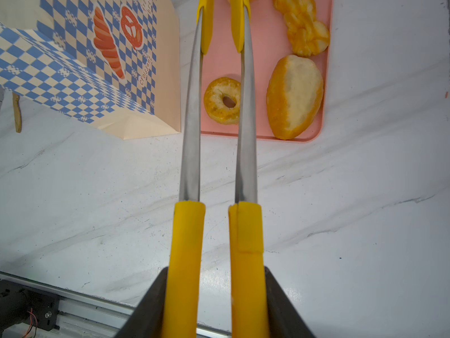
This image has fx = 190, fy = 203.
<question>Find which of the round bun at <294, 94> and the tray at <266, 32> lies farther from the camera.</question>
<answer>The tray</answer>
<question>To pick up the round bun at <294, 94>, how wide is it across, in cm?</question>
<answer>About 9.1 centimetres</answer>
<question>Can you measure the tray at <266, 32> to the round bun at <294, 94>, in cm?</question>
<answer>About 18.1 centimetres</answer>
